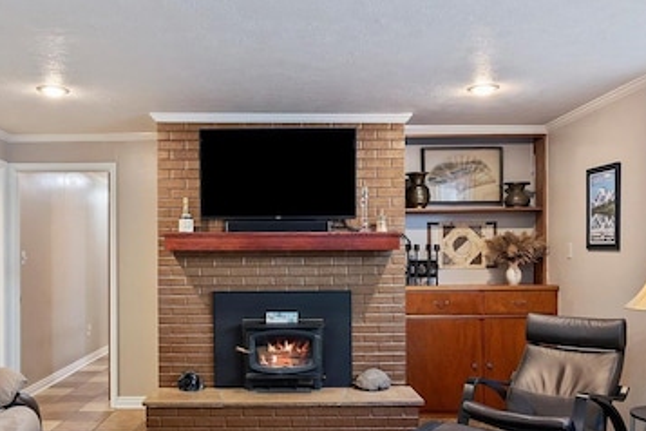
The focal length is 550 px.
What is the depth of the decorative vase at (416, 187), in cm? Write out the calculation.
Endpoints: (417, 171), (417, 208)
True span ≈ 31.5 cm
Apparent span = 208 - 171 = 37 px
Distance from the camera = focal length * true span / apparent span = 550 * 31.5 / 37 = 468.2 cm
